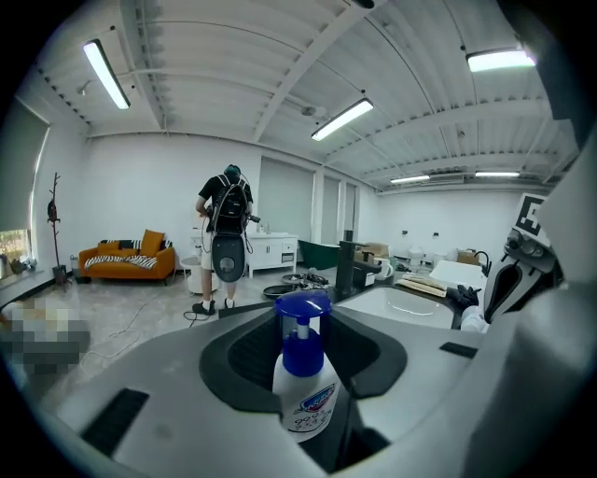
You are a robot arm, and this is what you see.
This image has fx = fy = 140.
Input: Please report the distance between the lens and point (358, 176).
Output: 4.2m.
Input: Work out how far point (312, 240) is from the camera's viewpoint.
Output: 3.8m.
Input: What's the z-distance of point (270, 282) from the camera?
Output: 2.3m.
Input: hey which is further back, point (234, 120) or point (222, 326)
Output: Point (234, 120).
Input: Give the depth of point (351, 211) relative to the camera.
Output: 4.6m.
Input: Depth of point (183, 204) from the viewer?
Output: 2.1m.
